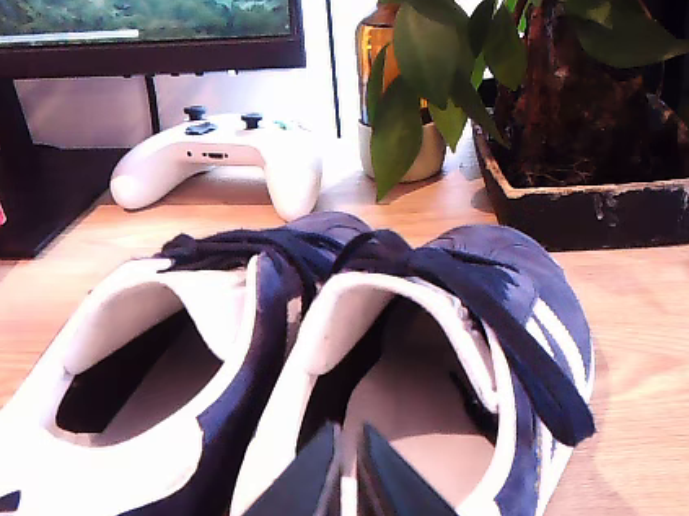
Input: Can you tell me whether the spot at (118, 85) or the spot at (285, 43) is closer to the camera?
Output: The spot at (285, 43)
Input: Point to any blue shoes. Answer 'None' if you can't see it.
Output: (279, 386)
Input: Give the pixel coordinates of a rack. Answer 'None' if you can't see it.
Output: None
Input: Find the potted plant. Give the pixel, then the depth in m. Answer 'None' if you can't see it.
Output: (572, 75), 0.46 meters
